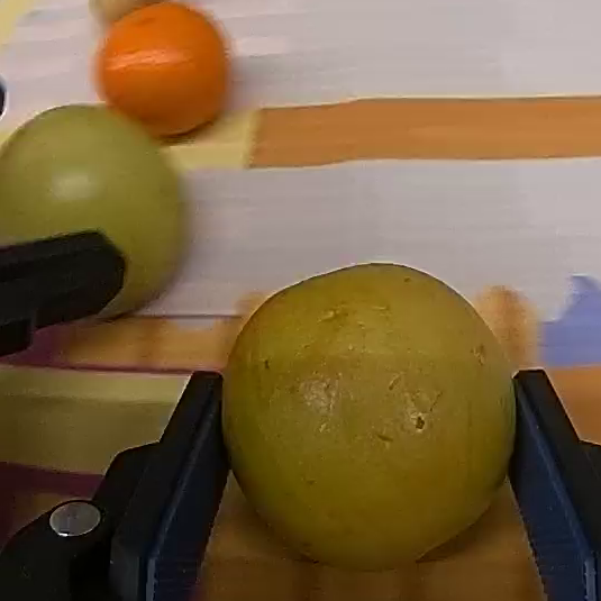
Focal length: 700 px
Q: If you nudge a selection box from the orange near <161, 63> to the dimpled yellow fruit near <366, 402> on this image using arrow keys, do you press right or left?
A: right
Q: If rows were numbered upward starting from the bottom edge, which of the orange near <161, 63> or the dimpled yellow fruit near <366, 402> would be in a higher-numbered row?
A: the orange
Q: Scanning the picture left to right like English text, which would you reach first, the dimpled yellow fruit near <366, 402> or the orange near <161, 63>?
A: the orange
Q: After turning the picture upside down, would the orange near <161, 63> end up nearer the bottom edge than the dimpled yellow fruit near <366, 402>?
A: yes
